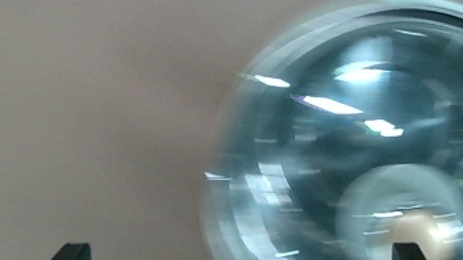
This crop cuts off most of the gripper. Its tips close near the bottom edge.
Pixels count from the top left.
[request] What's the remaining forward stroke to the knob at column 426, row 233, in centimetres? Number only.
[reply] 12.4
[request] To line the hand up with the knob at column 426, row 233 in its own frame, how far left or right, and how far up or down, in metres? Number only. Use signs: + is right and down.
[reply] +0.097, +0.047
